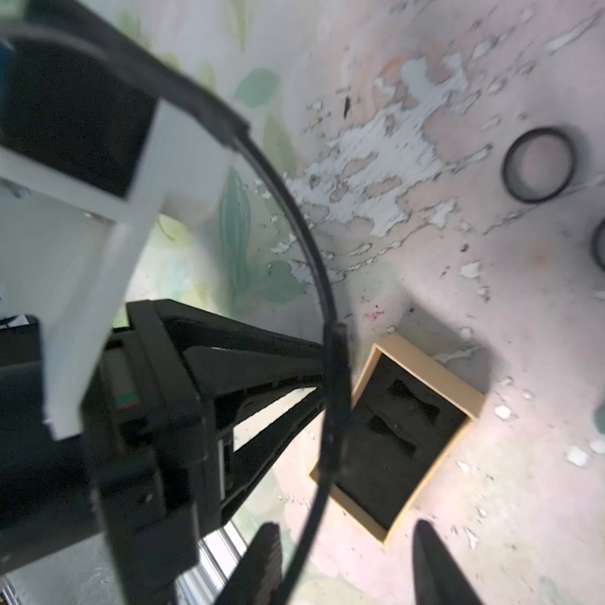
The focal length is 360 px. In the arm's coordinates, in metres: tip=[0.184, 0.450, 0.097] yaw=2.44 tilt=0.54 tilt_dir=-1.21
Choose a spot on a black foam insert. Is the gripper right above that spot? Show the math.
Black foam insert: at (404, 422)
Spot straight below the gripper: (414, 423)
Gap right in the image ≈ -0.004 m
Gap up in the image ≈ -0.001 m
Image right, in the arm's axes = (cos(yaw), sin(yaw)) = (cos(2.44), sin(2.44)) = (-0.764, 0.645)
Image up, in the arm's axes = (-sin(yaw), cos(yaw)) = (-0.645, -0.764)
Move = gap right · image right + gap up · image up = -0.004 · (-0.764, 0.645) + (-0.001) · (-0.645, -0.764) = (0.004, -0.002) m
Target = tip + move = (0.184, 0.450) + (0.004, -0.002) = (0.188, 0.448) m
Length of the move = √(0.004² + (-0.002)²) = 0.004 m
Lined up (within 0.02 m)? 0.004 < 0.02, so yes
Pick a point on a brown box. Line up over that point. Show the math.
Brown box: at (440, 382)
Spot straight below the gripper: (414, 423)
Gap right in the image ≈ 0.010 m
Gap up in the image ≈ 0.019 m
Image right, in the arm's axes = (cos(yaw), sin(yaw)) = (cos(2.44), sin(2.44)) = (-0.764, 0.645)
Image up, in the arm's axes = (-sin(yaw), cos(yaw)) = (-0.645, -0.764)
Move = gap right · image right + gap up · image up = 0.010 · (-0.764, 0.645) + 0.019 · (-0.645, -0.764) = (-0.020, -0.008) m
Target = tip + move = (0.184, 0.450) + (-0.020, -0.008) = (0.164, 0.442) m
Length of the move = √((-0.020)² + (-0.008)²) = 0.022 m
Lined up to begin with (within 0.02 m)? 0.022 ≥ 0.02, so no
